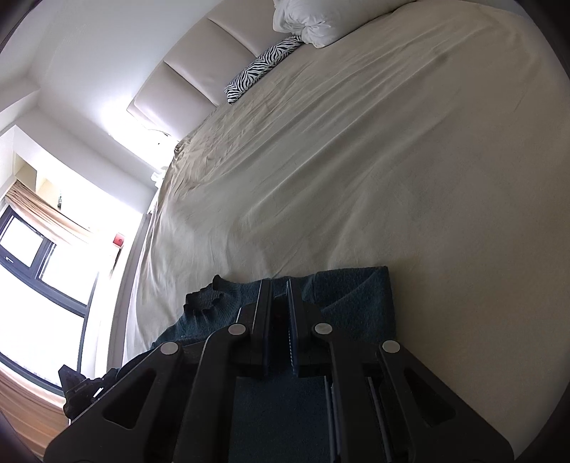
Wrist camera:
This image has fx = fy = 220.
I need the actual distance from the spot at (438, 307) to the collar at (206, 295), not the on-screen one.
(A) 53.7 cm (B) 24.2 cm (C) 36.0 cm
(C)
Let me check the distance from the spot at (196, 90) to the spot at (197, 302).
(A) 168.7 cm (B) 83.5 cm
(A)
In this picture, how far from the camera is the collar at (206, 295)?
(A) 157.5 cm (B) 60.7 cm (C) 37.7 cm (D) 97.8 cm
(C)
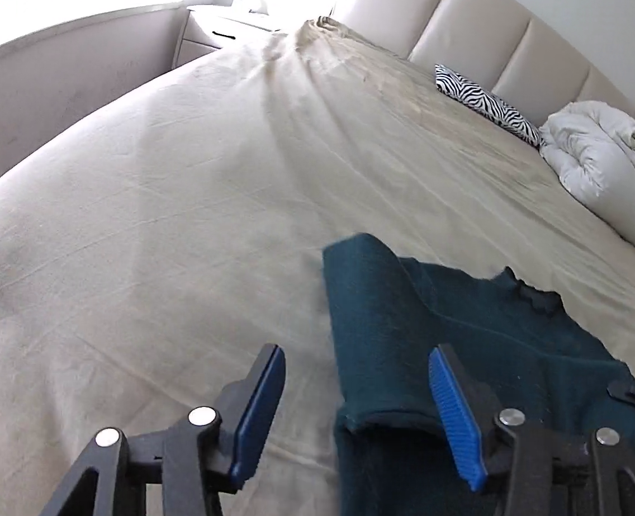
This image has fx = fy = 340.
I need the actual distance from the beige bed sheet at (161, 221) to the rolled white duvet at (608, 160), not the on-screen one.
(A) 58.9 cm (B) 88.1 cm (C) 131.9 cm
(C)
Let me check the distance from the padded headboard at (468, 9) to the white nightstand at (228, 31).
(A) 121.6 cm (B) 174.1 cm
(A)
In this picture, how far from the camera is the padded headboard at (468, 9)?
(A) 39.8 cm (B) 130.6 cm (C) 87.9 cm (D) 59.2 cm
(B)
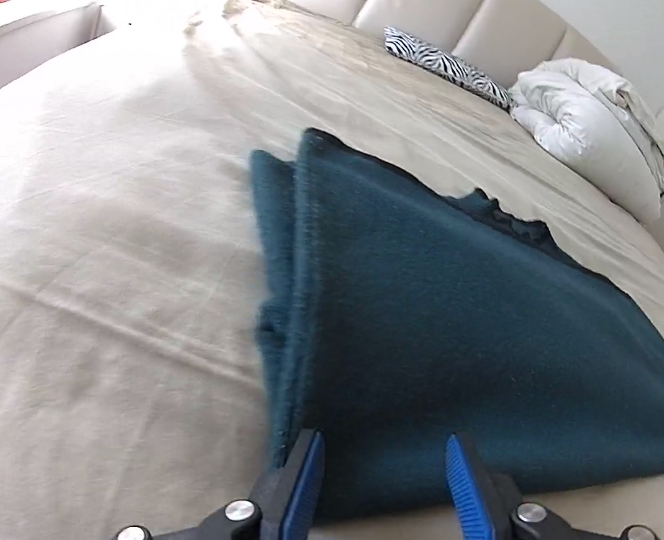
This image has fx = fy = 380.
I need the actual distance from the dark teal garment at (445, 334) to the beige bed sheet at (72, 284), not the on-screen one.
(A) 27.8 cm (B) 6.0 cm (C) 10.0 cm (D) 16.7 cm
(D)
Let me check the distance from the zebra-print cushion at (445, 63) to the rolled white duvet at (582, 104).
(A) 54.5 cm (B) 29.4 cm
(A)
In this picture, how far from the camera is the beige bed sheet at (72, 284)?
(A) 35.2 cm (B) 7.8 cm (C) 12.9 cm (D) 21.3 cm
(C)
